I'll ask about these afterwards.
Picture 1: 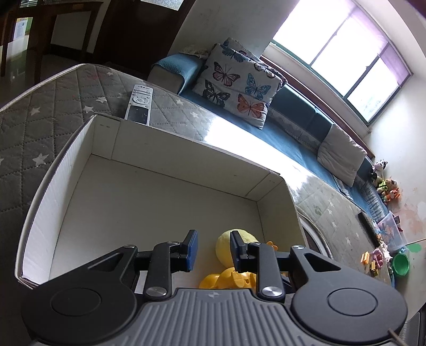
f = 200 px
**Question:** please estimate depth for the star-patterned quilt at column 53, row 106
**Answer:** roughly 242 mm

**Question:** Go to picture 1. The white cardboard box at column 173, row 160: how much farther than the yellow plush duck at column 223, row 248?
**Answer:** roughly 48 mm

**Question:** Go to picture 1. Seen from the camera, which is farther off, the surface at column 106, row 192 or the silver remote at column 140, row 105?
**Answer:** the silver remote at column 140, row 105

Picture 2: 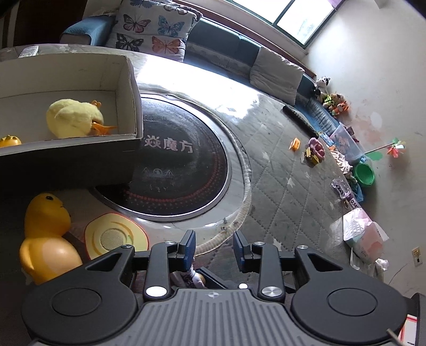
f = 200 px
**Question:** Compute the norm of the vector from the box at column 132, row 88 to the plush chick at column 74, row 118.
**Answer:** roughly 81 mm

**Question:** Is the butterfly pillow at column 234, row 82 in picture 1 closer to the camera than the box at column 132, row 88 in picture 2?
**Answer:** no

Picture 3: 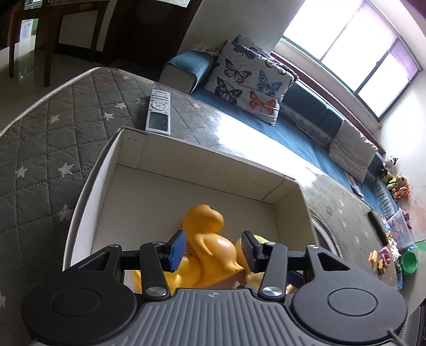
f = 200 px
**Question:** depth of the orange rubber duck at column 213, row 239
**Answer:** roughly 203 mm

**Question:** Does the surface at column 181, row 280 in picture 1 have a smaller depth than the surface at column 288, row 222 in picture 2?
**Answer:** yes

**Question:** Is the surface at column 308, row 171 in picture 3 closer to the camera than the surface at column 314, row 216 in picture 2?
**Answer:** no

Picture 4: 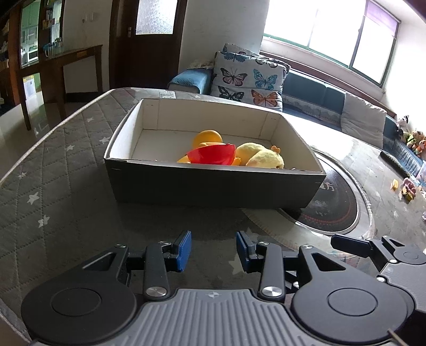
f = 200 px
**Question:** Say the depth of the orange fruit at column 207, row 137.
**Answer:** roughly 297 mm

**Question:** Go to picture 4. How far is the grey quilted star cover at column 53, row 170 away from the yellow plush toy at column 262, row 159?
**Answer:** roughly 344 mm

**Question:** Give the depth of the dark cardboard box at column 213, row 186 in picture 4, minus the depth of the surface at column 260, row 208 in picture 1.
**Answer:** -89 mm

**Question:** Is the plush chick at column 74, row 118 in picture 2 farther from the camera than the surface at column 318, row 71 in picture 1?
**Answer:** no

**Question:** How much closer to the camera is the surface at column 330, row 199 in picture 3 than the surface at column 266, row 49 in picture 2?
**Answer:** 1096 mm

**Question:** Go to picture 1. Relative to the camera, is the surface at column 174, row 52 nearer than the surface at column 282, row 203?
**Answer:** no

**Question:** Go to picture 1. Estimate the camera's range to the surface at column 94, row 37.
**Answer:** roughly 1363 mm

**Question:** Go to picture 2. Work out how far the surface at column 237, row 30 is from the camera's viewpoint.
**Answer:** roughly 1660 mm

